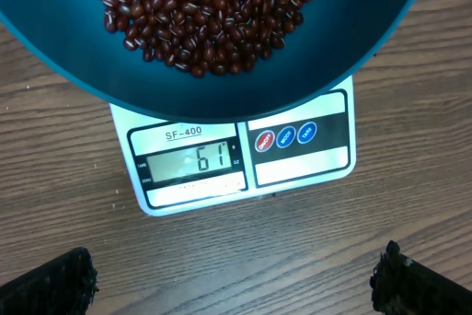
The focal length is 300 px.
I need to center on the white scale at [300, 164]. Shift left or right? That's right.
Looking at this photo, what's the depth of the white scale at [300, 164], in inches? Maybe 8.1 inches.
